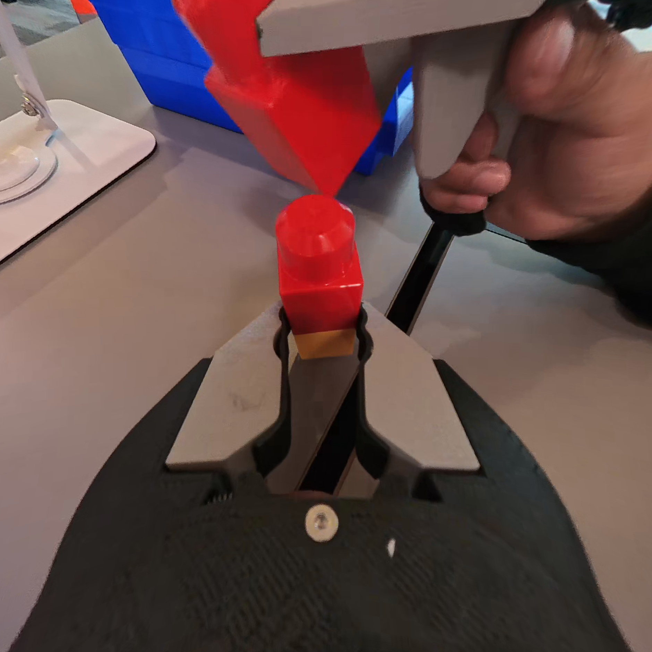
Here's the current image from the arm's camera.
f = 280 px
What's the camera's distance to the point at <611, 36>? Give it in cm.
8.4
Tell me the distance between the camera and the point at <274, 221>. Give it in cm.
23.1
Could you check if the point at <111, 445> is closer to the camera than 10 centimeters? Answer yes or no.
No.
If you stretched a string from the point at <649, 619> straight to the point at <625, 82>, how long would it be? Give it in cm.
21.4
